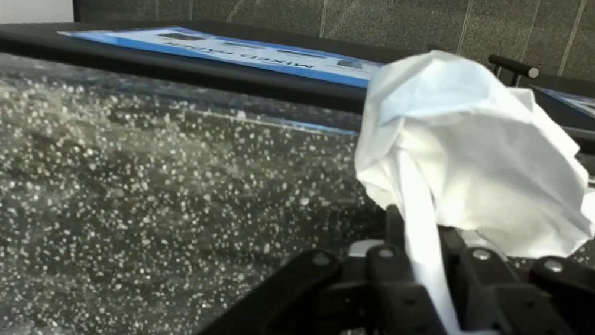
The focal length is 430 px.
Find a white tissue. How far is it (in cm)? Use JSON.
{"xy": [466, 154], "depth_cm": 14.9}
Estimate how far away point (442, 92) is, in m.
0.148
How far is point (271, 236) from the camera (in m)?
0.191
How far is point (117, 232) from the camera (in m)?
0.199
